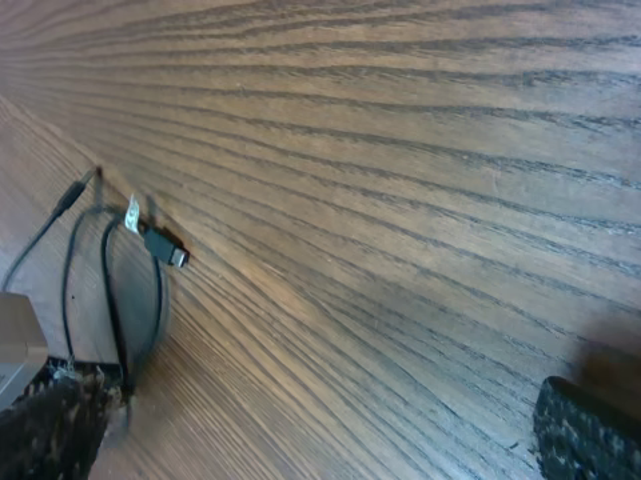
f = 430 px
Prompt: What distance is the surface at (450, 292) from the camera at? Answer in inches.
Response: About 4.7 in from the camera.

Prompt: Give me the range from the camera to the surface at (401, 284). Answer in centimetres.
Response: About 13.1 cm from the camera.

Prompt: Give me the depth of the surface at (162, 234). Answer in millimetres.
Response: About 226 mm.

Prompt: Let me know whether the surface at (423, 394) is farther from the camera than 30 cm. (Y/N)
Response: N

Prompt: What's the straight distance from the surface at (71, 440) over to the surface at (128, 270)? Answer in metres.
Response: About 0.195 m.

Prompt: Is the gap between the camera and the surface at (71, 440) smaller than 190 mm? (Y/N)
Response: Y

